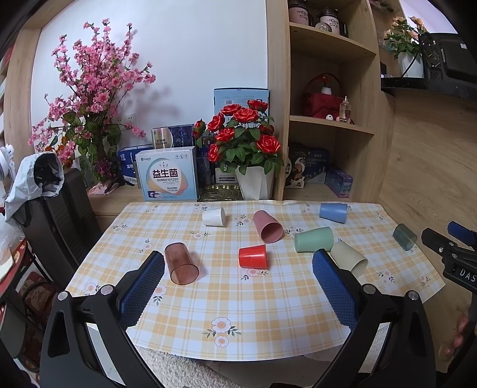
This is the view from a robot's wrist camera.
the depth at the green cup seen at (312,240)? Tell me briefly. Answer: Estimated at 46.8cm.
what's the real distance the beige cup seen at (346,258) to the red cup seen at (250,256)
Tell me briefly. Answer: They're about 25.1cm apart.
Please check if the red cup seen at (250,256)'s width goes beyond 4cm. Answer yes or no. Answer: yes
